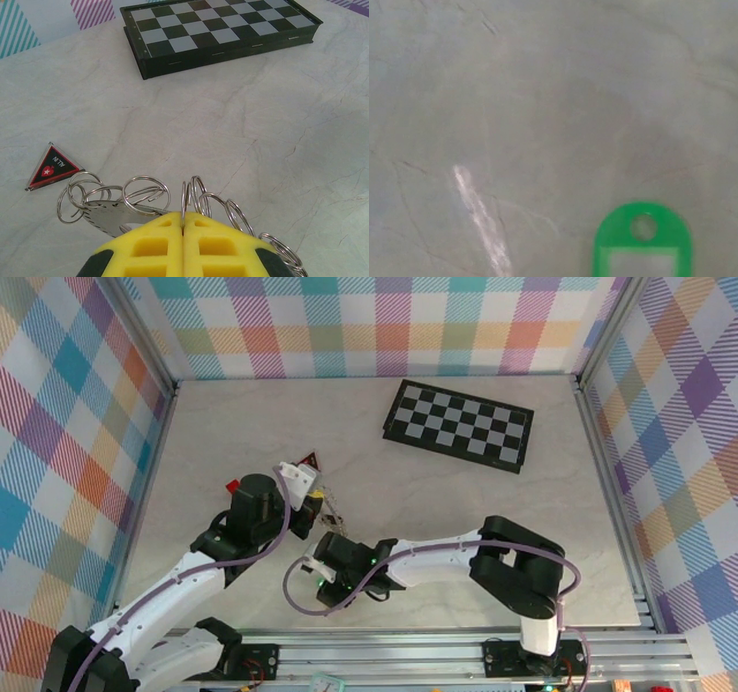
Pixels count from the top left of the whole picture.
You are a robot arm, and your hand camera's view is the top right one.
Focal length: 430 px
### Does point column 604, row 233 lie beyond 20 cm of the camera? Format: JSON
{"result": false}

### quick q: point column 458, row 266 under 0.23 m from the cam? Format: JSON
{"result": true}

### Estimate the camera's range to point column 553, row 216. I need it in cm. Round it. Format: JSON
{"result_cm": 10}

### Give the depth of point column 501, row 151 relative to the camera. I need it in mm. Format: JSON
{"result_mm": 108}

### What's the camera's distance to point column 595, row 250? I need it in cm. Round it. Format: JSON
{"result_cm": 10}

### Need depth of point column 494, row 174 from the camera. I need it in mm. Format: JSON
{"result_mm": 107}

